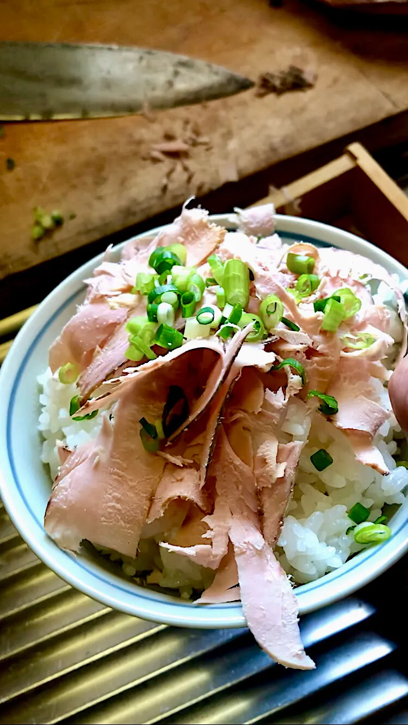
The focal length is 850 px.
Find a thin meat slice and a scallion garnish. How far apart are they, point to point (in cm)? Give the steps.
Thin meat slice: at (267, 597), depth: about 22.5 cm
Scallion garnish: at (174, 410), depth: about 24.4 cm
Gap in the image plane: about 5.4 cm
Depth gap = 24.4 - 22.5 = 1.9 cm
Straight-line distance = sqrt(gap in the image plane^2 + depth gap^2) = sqrt(5.4^2 + 1.9^2) = 5.7 cm
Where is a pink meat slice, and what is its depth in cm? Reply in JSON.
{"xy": [110, 482], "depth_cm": 23.9}
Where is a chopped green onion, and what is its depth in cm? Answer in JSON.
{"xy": [236, 282], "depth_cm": 24.9}
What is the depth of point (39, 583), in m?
0.29
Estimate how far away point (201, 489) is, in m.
0.23
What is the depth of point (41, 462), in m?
0.27
